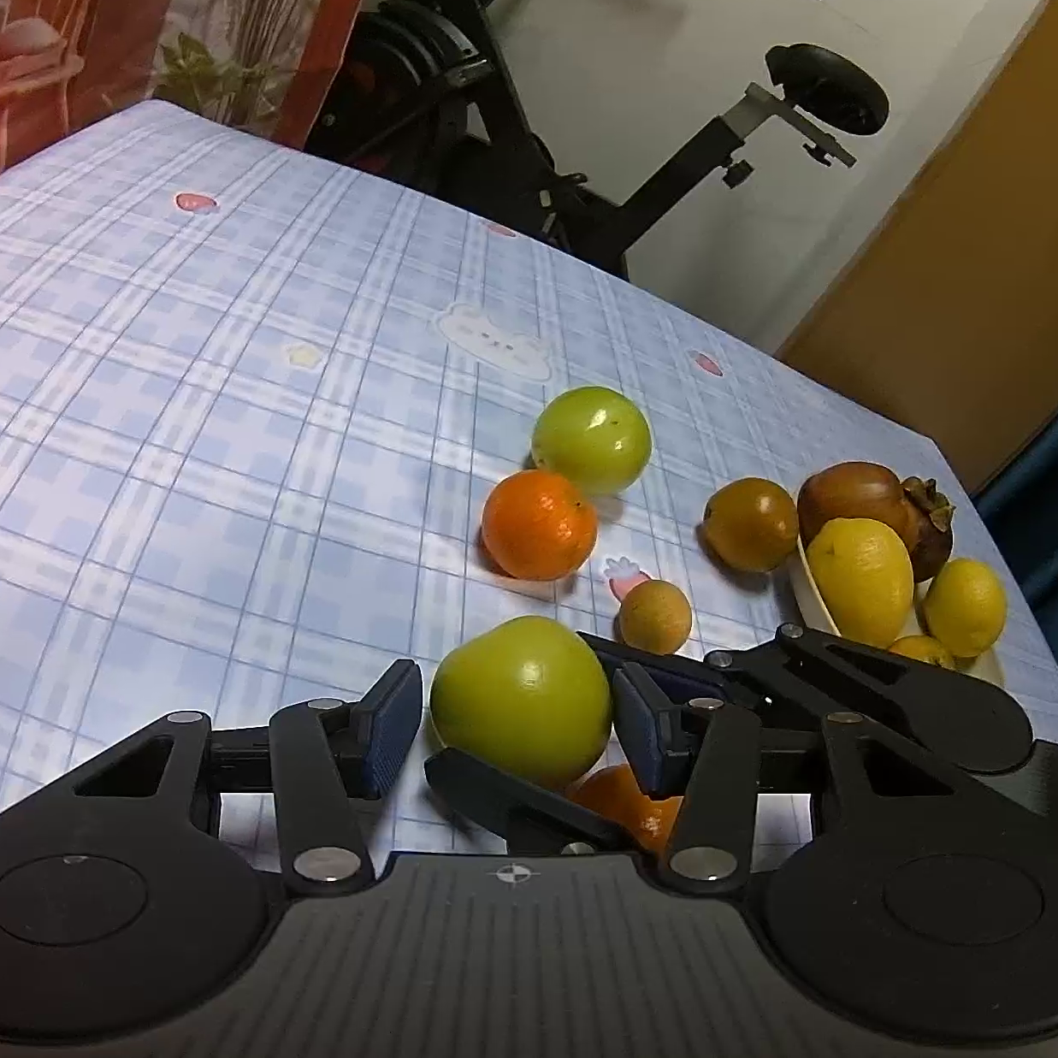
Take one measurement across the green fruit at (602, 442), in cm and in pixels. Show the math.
Physical size: about 4.4 cm
Edges: (544, 410), (644, 466)
Size in the image = sqrt((644 - 544)^2 + (466 - 410)^2) = 115 px
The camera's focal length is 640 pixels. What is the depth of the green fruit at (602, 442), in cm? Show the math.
Distance from the camera = focal length * physical size / size in the image = 640 * 4.4 / 115 = 24.5 cm
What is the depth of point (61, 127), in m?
0.521
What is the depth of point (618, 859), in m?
0.062
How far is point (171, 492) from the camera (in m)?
0.179
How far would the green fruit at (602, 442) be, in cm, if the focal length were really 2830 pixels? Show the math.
Distance from the camera = focal length * physical size / size in the image = 2830 * 4.4 / 115 = 108.3 cm
